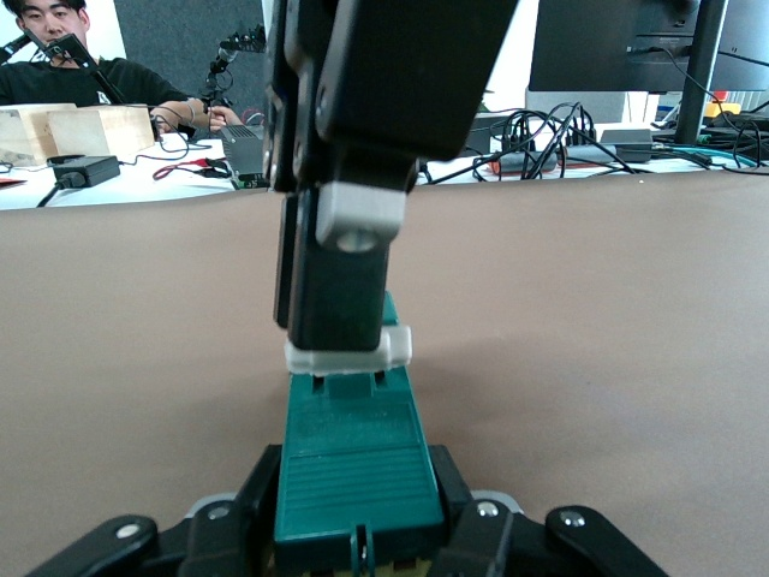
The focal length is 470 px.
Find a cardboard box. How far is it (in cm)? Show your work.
Position in the image: (91, 131)
Endpoints: (51, 131), (150, 131)
Apparent size = 150 - 51 = 99 px
True size ≈ 19.9 cm
Distance = focal length · true size / apparent size = 470 · 19.9 / 99 = 94.5 cm
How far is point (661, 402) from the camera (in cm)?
19.4
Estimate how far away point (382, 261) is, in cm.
11.9
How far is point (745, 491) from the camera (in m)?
0.152
